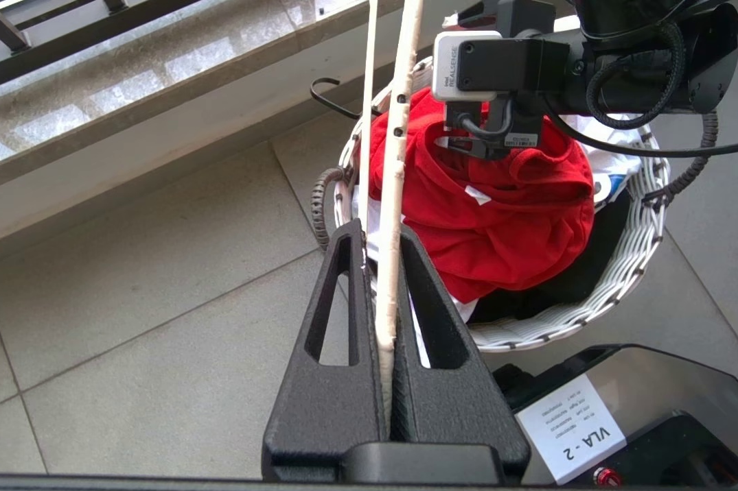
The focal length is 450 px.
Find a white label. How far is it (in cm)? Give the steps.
Pixel: (572, 425)
Edge pixels: (550, 394), (594, 465)
Size in the image = √((594 − 550)² + (465 − 394)²) = 84 px
Actual size ≈ 9.7 cm
Depth = focal length × actual size ÷ size in the image = 450 × 9.7 ÷ 84 = 52.0 cm
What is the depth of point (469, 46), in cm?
31.1
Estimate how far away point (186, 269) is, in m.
0.852
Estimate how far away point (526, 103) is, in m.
0.336
